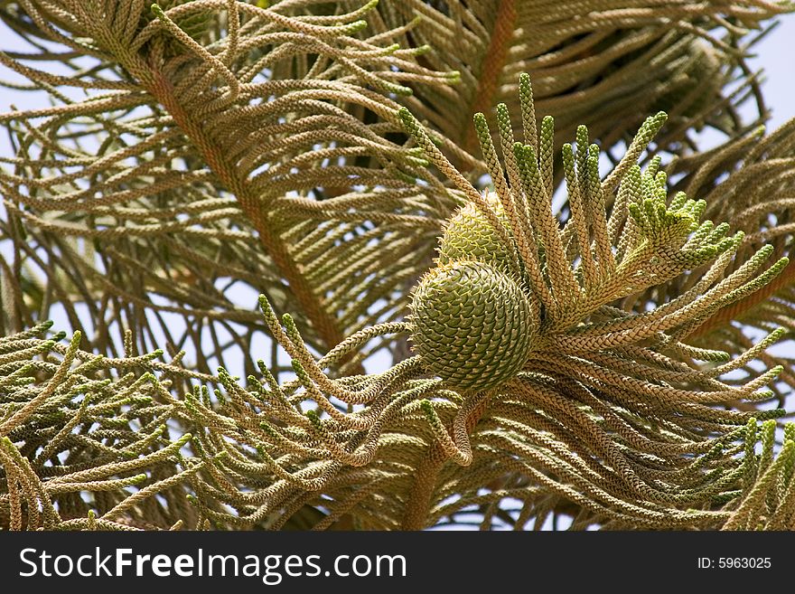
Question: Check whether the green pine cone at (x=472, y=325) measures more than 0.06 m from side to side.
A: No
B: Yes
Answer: B

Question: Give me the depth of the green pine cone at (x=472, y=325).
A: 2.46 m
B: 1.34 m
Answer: B

